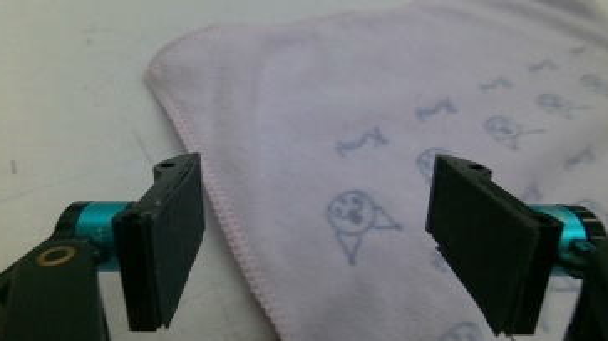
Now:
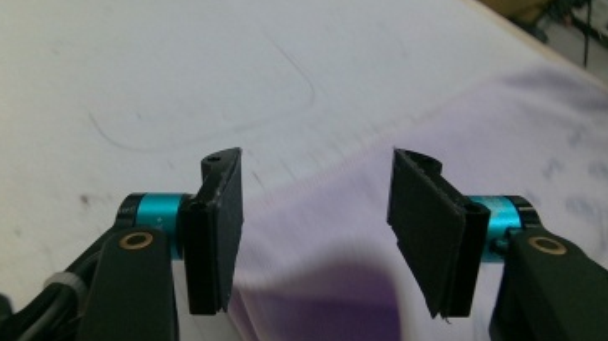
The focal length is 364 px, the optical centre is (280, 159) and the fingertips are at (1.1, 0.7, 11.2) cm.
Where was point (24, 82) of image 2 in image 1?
[49, 87]
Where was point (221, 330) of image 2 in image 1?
out of view
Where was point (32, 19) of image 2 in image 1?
out of view
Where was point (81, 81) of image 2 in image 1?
[120, 83]
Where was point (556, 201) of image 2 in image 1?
out of view
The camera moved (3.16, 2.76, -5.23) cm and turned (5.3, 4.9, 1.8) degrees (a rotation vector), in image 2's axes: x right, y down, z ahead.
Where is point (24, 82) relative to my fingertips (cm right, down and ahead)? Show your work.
In image 1: (49, 87)
Lens distortion: small
Corrected for the turn = (49, 87) rotated by (-5.3, -4.9, -1.8) degrees = (5, 126)
Disparity in y = 126 - 82 = 44 px
Pixels from centre = 126 - 159 = -33 px
Depth = (focal length · move down - pixels from centre · move ahead) / disparity = (364 · 2.76 - (-33) · (-5.23)) / 44 = (1004.64 - 172.59) / 44 = 832.05 / 44 = 18.9 cm
Right of the camera ≈ -13.5 cm
Down from the camera ≈ -4.0 cm
From the fingertips = (right, down, depth) - fingertips = (-13.5, -4.0, 18.9) - (1.1, 0.7, 11.2) = (-14.6, -4.7, 7.7) cm
Between the fingers? no
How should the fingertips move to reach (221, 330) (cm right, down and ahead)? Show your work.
In image 1: out of view, so can't triangulate
Depth ≈ 13.9 cm
Right of the camera = (x - centre x) · depth / focal length = (221 - 280) · 13.9 / 364 = -2.3 cm
Down from the camera = (y - centre y) · depth / focal length = (330 - 159) · 13.9 / 364 = 6.5 cm
From the fingertips = (right, down, depth) - fingertips = (-2.3, 6.5, 13.9) - (1.1, 0.7, 11.2) = (-3.4, 5.8, 2.7) cm
Between the fingers? no
